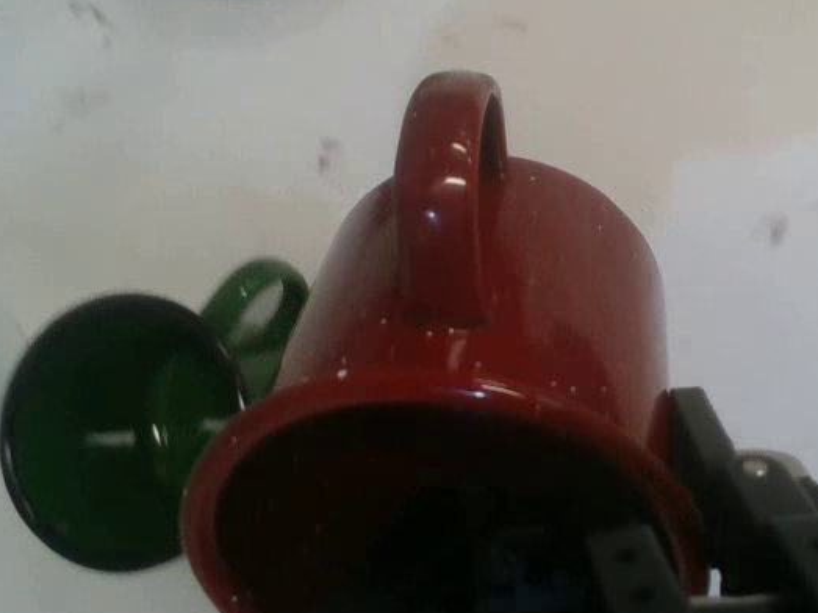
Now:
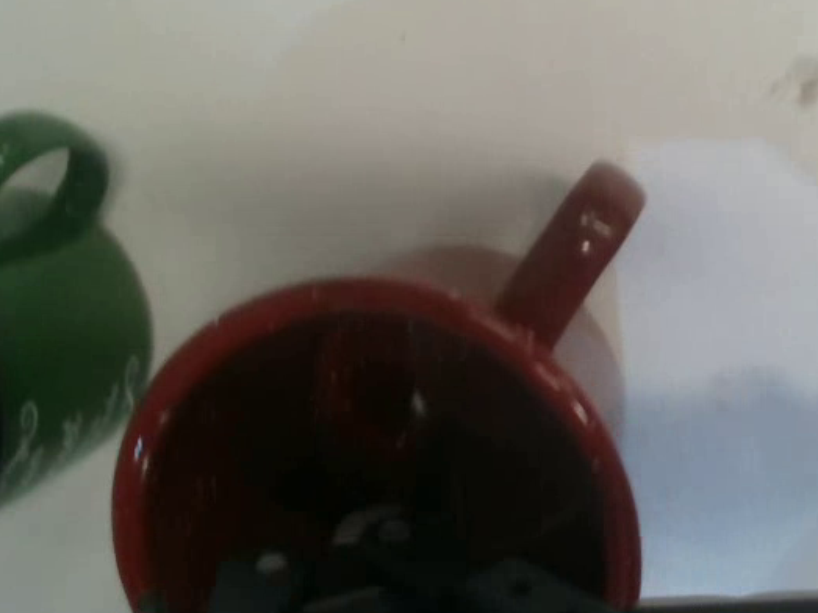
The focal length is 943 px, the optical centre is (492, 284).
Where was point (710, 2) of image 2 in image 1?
[708, 176]
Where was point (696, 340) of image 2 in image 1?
[717, 407]
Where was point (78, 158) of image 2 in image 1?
[291, 288]
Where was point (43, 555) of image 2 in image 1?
hidden
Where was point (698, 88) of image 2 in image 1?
[704, 231]
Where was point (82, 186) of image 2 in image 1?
[289, 309]
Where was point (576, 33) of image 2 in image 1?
[620, 199]
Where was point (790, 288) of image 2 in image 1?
[781, 366]
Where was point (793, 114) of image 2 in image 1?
[771, 246]
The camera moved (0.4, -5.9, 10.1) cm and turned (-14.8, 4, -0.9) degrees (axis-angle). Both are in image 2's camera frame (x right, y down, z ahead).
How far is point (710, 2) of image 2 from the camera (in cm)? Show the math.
Match in image 1: (708, 176)
Lens distortion: small
With the camera's turn undone = (708, 176) rotated by (14.8, -4, 0.9) degrees = (655, -78)
Parallax in y = -78 − 2 = -80 px
Pixels from centre = -78 − 284 = -362 px
Depth = (focal length × move down − pixels from centre × move ahead) ÷ parallax = (943 × (-5.9) − (-362) × 10.1) ÷ (-80) = (-5563.7 − (-3656.2)) ÷ (-80) = -1907.5 ÷ (-80) = 23.8 cm
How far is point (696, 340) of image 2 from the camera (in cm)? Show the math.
Match in image 1: (717, 407)
Lens distortion: small
With the camera's turn undone = (717, 407) rotated by (14.8, -4, 0.9) degrees = (648, 165)
Parallax in y = 165 − 340 = -175 px
Pixels from centre = 165 − 284 = -119 px
Depth = (focal length × move down − pixels from centre × move ahead) ÷ parallax = (943 × (-5.9) − (-119) × 10.1) ÷ (-175) = (-5563.7 − (-1201.9)) ÷ (-175) = -4361.8 ÷ (-175) = 24.9 cm
